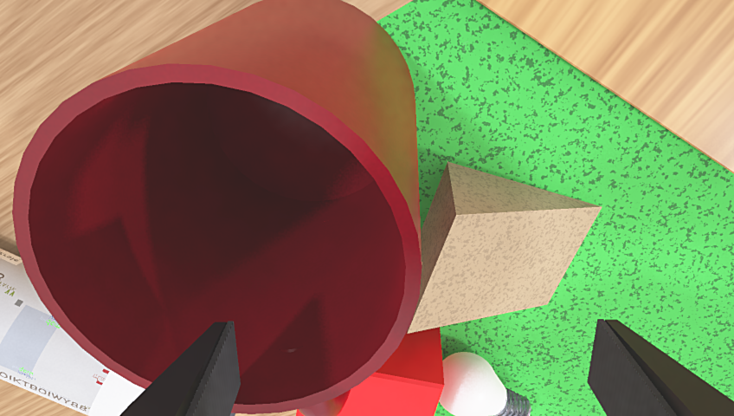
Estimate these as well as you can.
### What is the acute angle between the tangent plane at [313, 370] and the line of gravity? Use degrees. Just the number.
0

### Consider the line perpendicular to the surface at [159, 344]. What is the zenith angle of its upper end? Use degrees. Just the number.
90

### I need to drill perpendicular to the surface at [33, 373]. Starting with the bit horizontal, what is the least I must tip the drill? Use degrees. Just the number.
83

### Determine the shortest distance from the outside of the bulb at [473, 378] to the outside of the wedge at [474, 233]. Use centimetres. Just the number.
2.9

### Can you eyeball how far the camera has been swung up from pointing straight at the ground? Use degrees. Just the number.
28

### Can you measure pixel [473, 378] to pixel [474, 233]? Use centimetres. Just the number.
8.0

